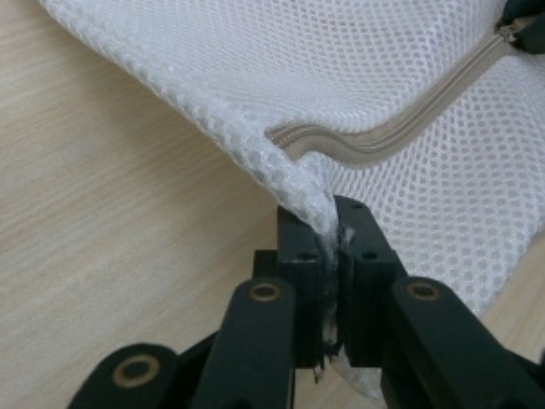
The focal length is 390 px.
Prompt: What's the depth to the point at (181, 275)? Measure in centimetres. No need to be exact. Use a full sentence.
Response: The estimated depth of the point at (181, 275) from the camera is 13cm.

Prompt: Depth estimate for the point at (4, 321), please. Measure in centimetres. No need to be exact. Use a full sentence.
Response: The distance from the camera to the point at (4, 321) is 11cm.

Prompt: Let me know whether the point at (402, 67) is farther from the camera than 7cm. (yes/no)
Response: yes

Prompt: Quick one: the point at (310, 227) nearer the lens than the point at (361, 183)? (yes/no)
Response: yes

Prompt: What's the extra depth of the point at (294, 180) beyond the point at (243, 297)? Measure in centimetres. No need to be exact. Use a full sentence.
Response: The depth gap between the point at (243, 297) and the farther point at (294, 180) is 2cm.

Prompt: What is the true 3D distance from the point at (4, 321) to the point at (294, 180)? Measure in centimetres. No need to be exact. Use a full sentence.
Response: The Euclidean distance from the point at (4, 321) to the point at (294, 180) measures 9cm.

